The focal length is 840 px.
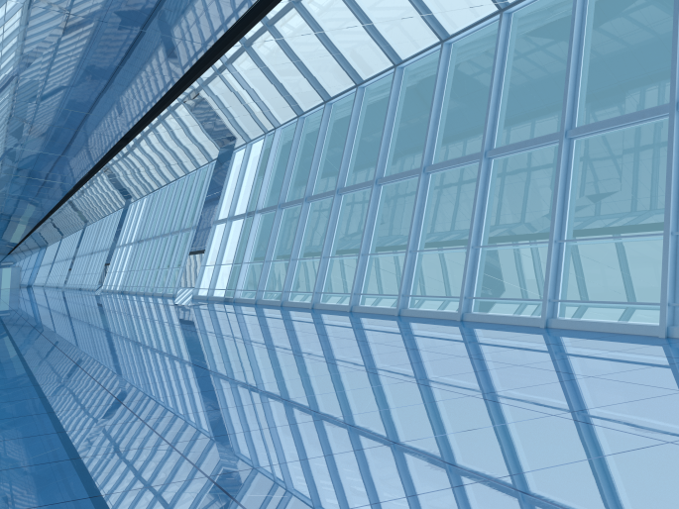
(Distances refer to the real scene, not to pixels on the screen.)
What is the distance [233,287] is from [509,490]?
3782cm

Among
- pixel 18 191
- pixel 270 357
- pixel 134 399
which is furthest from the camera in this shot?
pixel 18 191

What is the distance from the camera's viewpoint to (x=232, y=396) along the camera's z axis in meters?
7.19

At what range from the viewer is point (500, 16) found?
1283 cm

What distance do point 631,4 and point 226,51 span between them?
140 ft

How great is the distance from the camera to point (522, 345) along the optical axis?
353 inches

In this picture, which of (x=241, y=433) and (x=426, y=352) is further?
(x=426, y=352)

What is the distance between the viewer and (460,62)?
4147 cm

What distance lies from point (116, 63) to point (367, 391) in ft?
22.9

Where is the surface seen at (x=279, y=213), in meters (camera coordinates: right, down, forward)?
(-1.51, -1.02, 21.89)

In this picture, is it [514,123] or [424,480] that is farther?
[514,123]

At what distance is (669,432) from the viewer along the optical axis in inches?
186

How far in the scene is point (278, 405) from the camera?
259 inches

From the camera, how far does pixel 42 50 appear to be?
11546 millimetres

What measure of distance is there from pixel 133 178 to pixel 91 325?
490 inches

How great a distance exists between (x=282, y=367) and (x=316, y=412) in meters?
2.59

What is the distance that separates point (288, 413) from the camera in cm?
623

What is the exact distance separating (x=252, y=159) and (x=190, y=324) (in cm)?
897

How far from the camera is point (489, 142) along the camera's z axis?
1262 centimetres

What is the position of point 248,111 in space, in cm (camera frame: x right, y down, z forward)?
(-197, -295, 1813)

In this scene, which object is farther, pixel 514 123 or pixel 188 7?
pixel 514 123

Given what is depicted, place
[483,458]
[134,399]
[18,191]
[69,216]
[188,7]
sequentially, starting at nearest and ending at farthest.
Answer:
[483,458] < [134,399] < [188,7] < [18,191] < [69,216]

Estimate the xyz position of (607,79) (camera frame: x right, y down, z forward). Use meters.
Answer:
(14.86, -9.20, 45.75)
